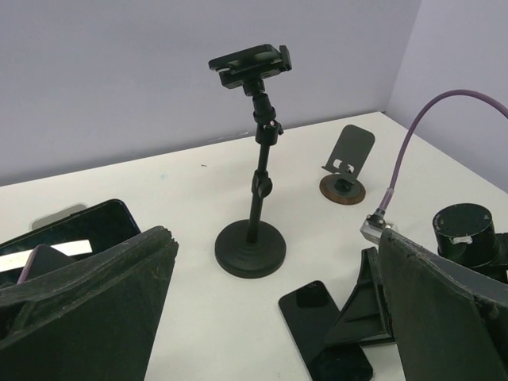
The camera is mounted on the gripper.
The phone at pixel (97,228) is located 33.7 cm from the end effector's fingertips.
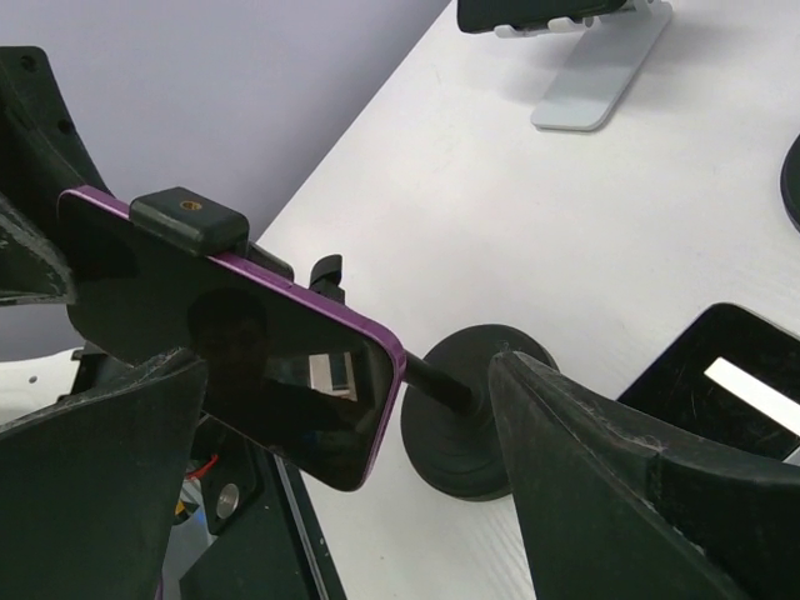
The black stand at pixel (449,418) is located 21.5 cm from the end effector's fingertips.
